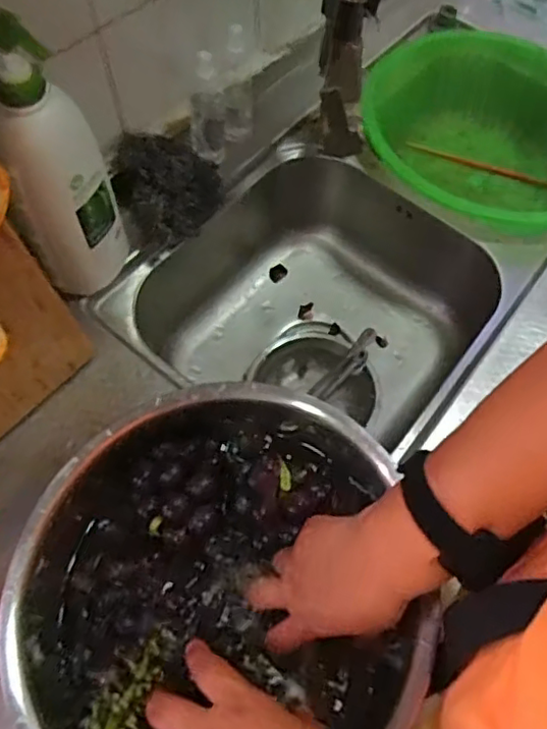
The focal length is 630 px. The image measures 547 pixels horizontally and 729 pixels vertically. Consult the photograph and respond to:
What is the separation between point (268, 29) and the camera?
737 mm

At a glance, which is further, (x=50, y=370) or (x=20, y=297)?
(x=50, y=370)

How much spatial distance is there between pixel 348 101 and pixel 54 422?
0.485m

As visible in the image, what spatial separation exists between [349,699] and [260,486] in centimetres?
16.0

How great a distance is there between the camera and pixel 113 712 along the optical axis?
437 mm

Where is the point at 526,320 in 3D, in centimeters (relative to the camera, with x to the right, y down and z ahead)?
(27.7, -4.9, 66.6)

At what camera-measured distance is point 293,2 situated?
0.711 metres

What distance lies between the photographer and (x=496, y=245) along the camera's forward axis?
2.366 ft

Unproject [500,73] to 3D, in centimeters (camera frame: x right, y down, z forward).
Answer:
(32.3, -41.3, 82.9)

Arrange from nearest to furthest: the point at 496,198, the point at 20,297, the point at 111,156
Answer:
the point at 20,297 → the point at 111,156 → the point at 496,198

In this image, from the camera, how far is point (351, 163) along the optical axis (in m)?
0.775

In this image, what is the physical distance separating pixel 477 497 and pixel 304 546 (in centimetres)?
14.3

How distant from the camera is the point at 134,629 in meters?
0.486

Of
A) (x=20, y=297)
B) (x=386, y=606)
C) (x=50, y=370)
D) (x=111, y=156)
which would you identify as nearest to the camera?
(x=386, y=606)

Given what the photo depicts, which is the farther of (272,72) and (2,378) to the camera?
(272,72)

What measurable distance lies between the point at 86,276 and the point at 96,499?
230mm

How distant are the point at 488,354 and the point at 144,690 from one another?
43.2 cm

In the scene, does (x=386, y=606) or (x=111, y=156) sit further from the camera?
(x=111, y=156)

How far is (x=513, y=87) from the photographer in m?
0.834

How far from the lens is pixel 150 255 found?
2.368ft

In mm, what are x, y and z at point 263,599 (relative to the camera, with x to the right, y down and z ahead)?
(-5, 171, 491)

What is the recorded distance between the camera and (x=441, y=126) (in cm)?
87.9

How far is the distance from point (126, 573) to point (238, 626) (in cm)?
9.3
